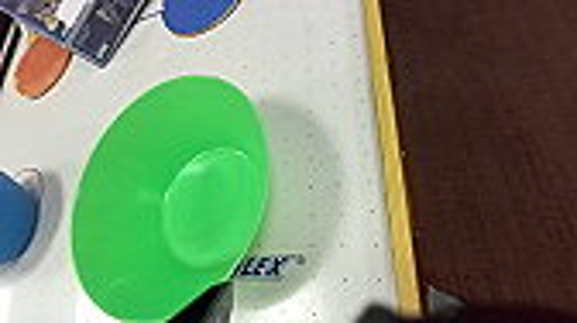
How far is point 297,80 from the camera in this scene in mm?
303

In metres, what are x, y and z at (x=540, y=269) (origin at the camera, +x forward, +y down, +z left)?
(0.768, 0.269, -0.628)

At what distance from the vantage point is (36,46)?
0.59 meters

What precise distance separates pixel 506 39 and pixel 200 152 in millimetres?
1101

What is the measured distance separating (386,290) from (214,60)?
30.2 cm

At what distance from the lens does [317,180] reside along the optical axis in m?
0.26

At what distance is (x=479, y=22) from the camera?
105.0 cm

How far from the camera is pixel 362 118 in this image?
263 millimetres

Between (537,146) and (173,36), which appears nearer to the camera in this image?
(173,36)

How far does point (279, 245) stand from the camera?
254 mm

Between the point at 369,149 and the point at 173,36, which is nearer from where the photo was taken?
the point at 369,149

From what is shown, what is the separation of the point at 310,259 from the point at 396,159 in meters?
0.10

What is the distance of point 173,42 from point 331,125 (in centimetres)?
27.2

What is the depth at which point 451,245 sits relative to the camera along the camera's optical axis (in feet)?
2.84

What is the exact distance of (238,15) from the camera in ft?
1.24

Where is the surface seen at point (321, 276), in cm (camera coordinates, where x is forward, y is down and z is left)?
(23.3, 8.7, -2.5)

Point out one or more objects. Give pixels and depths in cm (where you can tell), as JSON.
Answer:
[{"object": "green bowl", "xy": [173, 197], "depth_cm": 32.1}, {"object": "blue bowl", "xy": [12, 214]}]

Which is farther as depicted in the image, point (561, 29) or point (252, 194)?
point (561, 29)
